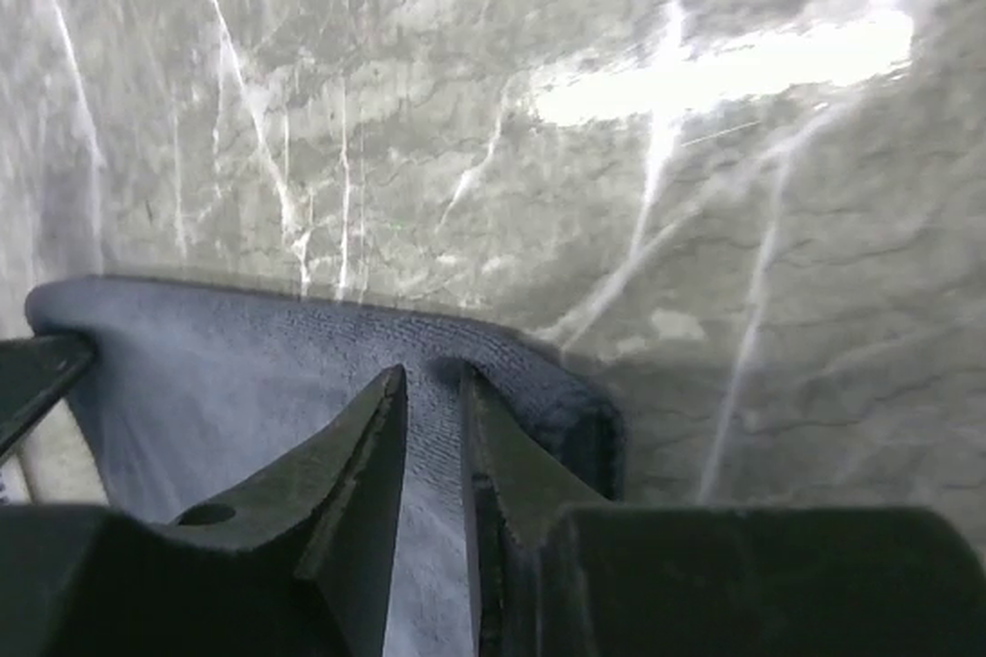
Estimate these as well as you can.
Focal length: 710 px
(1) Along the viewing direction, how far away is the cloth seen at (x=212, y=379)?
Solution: ~9.7 inches
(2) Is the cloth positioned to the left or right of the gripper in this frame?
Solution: left
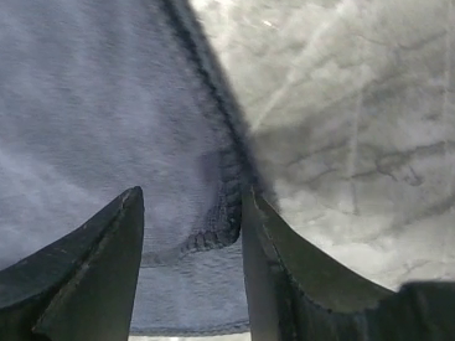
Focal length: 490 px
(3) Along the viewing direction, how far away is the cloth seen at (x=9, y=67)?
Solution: ~7.4 inches
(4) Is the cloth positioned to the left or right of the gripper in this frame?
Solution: left
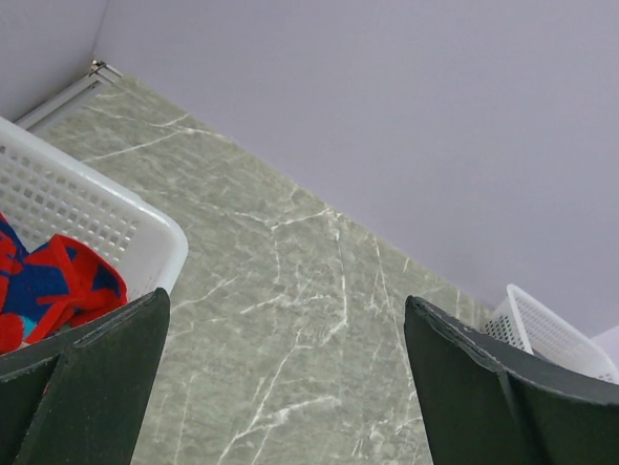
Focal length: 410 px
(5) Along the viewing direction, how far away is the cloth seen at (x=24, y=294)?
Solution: ~12.4 inches
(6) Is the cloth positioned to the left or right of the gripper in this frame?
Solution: left
